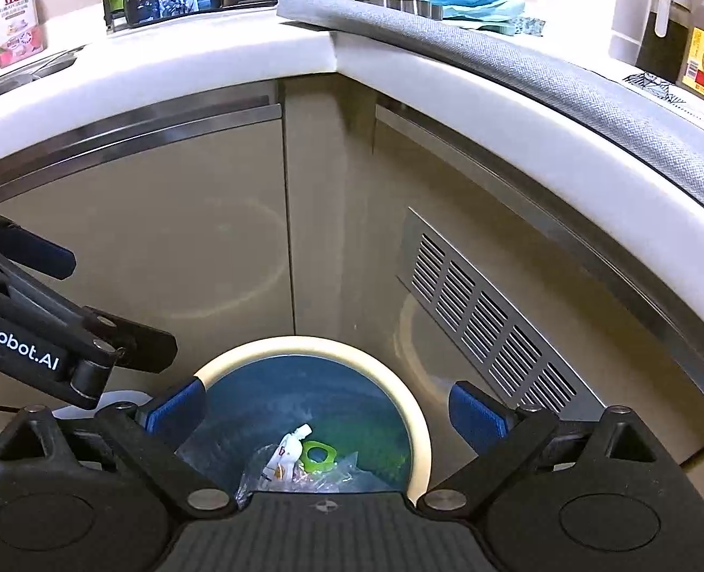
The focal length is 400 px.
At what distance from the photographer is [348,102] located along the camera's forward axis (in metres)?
0.372

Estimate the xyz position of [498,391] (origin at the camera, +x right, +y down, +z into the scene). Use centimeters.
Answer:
(12.2, 8.7, 31.1)

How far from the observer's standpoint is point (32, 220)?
0.267 meters

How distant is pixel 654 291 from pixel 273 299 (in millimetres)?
421

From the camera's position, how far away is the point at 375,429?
496 millimetres

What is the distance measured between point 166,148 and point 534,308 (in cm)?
31.6

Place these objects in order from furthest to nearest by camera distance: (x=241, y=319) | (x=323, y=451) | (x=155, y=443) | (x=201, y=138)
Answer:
(x=323, y=451) → (x=241, y=319) → (x=201, y=138) → (x=155, y=443)

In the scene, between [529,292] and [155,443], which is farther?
[529,292]

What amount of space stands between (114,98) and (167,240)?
0.514 feet

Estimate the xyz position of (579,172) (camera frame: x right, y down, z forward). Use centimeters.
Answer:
(11.0, -5.5, 16.7)

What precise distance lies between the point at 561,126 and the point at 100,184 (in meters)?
0.341

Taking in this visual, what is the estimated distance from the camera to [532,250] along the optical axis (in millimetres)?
239

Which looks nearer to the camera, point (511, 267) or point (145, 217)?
point (511, 267)

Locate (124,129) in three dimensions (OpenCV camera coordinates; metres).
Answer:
(-0.183, -0.128, 0.272)

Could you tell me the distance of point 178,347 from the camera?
18.37 inches

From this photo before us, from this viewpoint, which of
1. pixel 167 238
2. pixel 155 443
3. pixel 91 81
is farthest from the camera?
pixel 167 238

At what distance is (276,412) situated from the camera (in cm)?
56.0

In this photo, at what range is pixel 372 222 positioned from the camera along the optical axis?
416mm

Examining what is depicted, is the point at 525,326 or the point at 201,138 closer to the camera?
the point at 525,326

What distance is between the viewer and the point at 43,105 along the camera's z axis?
0.211 meters

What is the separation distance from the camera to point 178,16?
505mm

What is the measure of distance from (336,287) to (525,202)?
1.134 feet

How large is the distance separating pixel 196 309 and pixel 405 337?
0.240m
